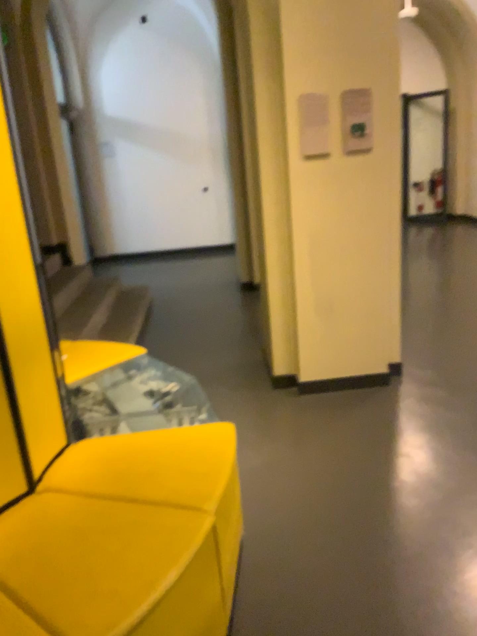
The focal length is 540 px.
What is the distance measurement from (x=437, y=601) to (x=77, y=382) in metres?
1.59

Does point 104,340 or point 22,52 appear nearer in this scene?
point 22,52

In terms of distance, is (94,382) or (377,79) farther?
(377,79)

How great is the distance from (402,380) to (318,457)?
40.2 inches

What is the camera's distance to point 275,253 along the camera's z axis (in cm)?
321

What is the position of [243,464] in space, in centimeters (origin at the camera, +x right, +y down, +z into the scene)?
(3, 73, 256)

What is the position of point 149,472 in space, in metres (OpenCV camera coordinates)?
(-0.27, 0.50, 1.66)

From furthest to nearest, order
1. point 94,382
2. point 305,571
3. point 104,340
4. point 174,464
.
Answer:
point 104,340 > point 94,382 > point 305,571 > point 174,464

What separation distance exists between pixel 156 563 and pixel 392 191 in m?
2.37

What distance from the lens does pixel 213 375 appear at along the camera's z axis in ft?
11.9

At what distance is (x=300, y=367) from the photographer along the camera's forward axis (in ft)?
10.9

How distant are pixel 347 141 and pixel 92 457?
207 centimetres

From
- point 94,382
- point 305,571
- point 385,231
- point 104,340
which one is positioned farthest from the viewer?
point 104,340

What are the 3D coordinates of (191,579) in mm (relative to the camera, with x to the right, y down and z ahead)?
(-117, 678, 1359)

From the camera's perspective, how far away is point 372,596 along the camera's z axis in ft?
5.75

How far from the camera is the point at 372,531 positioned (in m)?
2.03

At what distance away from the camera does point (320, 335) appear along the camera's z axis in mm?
3203

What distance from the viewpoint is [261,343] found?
4.14 metres

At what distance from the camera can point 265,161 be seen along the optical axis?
3119mm

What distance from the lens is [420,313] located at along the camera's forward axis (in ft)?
14.6

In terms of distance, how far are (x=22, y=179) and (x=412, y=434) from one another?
2.12 m

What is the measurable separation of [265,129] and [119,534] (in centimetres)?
236

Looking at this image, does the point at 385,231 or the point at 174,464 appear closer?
the point at 174,464
